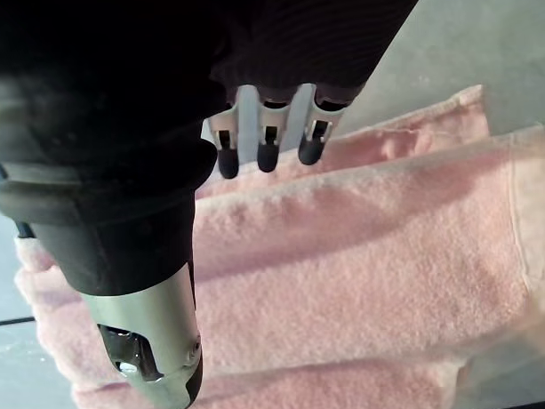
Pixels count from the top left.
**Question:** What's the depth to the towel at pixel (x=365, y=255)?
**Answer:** 0.233 m

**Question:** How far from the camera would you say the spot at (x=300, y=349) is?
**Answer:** 0.228 m

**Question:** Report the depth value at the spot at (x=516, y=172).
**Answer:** 0.229 m

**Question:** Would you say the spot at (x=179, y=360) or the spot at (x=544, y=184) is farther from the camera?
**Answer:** the spot at (x=544, y=184)

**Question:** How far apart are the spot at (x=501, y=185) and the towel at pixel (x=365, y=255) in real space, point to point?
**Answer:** 0.128 m

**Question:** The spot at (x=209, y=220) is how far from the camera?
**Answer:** 0.217 m

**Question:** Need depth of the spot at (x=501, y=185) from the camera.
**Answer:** 0.231 m

